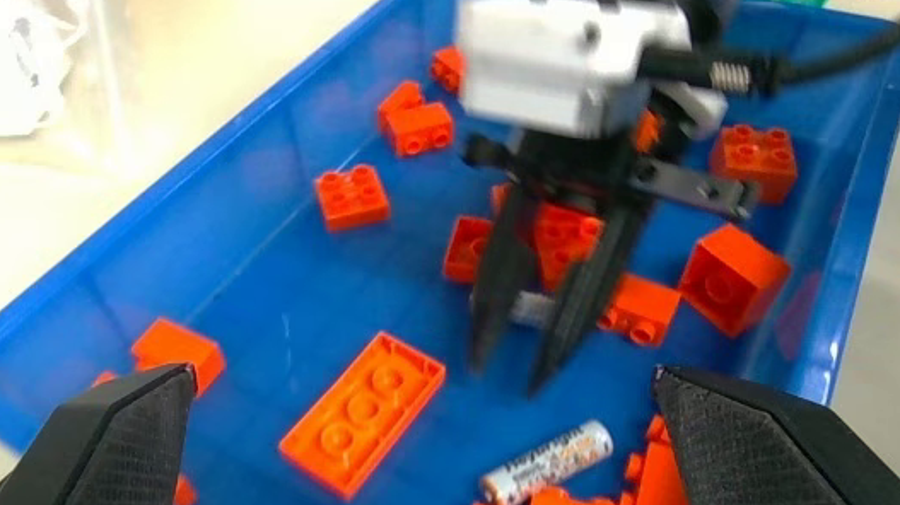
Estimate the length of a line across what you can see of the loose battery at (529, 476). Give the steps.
Actual span ~ 4.8 cm
Edges: (485, 499), (610, 435)
Apparent span = sqrt((610 - 485)**2 + (499 - 435)**2) = 140 px
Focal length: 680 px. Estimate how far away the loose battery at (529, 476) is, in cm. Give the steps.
Depth = focal length * actual span / apparent span = 680 * 4.8 / 140 = 23.3 cm
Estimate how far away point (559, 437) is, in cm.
23.4
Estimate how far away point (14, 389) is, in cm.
21.8
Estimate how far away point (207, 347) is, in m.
0.253
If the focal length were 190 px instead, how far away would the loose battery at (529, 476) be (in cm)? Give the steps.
Depth = focal length * actual span / apparent span = 190 * 4.8 / 140 = 6.5 cm
